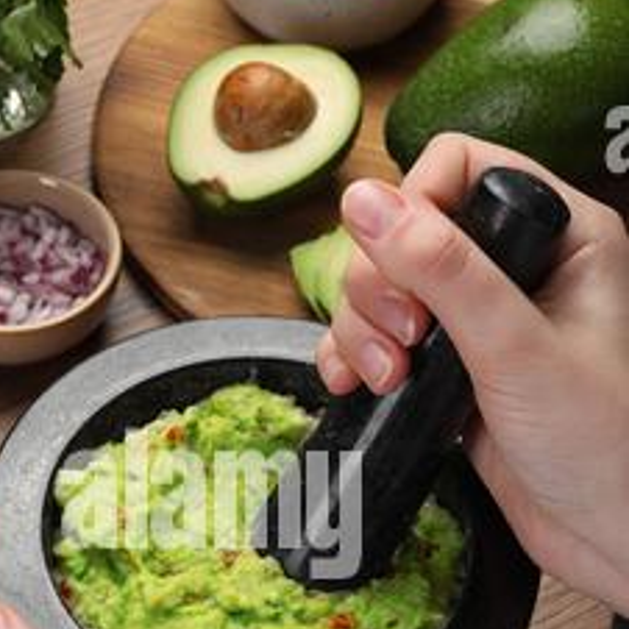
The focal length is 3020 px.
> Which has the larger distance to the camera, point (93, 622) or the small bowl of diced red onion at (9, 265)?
The small bowl of diced red onion at (9, 265)
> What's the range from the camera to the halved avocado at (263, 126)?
1116 mm
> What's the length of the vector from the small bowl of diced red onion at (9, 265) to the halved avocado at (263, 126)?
107 mm
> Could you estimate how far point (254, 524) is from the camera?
982 mm
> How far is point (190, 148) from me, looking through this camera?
1125 mm
